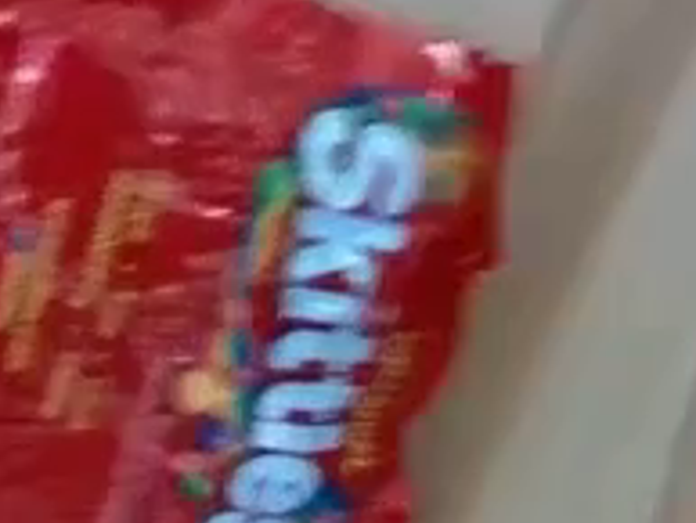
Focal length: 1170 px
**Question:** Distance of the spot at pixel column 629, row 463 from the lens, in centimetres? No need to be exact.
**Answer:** 17 cm

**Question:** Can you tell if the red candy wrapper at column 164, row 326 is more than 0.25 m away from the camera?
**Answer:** No

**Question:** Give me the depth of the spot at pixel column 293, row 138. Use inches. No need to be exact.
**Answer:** 5 in

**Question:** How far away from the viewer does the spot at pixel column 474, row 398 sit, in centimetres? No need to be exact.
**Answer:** 16 cm

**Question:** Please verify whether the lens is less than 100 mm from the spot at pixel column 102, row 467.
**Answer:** No

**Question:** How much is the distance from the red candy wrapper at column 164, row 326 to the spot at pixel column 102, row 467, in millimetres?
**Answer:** 19 mm

